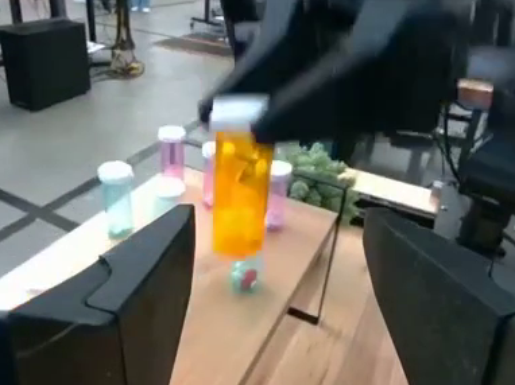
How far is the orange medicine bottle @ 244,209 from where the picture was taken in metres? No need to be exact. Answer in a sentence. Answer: The orange medicine bottle @ 244,209 is at a depth of 0.16 metres.
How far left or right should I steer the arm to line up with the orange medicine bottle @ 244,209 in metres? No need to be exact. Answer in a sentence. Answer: For the fingers to line up with the orange medicine bottle @ 244,209, the hand should shift 0.01 metres left.
